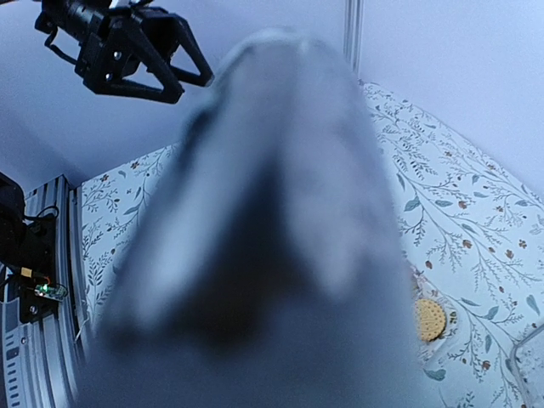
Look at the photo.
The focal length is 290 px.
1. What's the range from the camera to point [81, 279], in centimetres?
Approx. 32.8 cm
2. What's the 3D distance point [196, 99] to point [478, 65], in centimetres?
Approx. 55.4 cm
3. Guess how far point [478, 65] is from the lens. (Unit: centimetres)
Approx. 39.7 cm
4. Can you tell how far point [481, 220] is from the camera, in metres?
Approx. 0.354 m
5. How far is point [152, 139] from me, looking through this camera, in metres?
Approx. 0.552 m
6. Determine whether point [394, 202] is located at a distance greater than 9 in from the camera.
Yes
